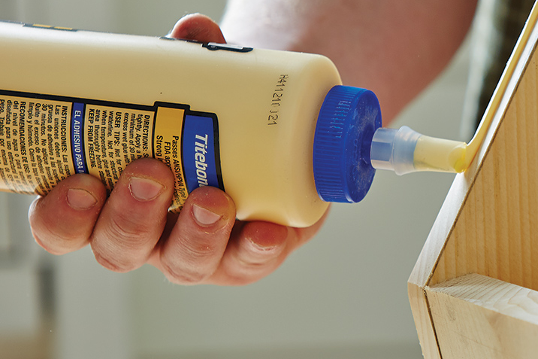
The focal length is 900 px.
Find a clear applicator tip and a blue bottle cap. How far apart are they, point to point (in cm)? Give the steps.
Clear applicator tip: at (417, 152), depth ≈ 32.4 cm
Blue bottle cap: at (346, 144), depth ≈ 30.9 cm
Difference in the image plane ≈ 2.6 cm
Depth difference = 32.4 - 30.9 = 1.5 cm
Distance = √(difference in the image plane² + depth difference²) = √(2.6² + 1.5²) = 3.0 cm
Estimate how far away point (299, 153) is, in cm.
30.8
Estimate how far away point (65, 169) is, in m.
0.328
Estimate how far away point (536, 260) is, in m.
0.276
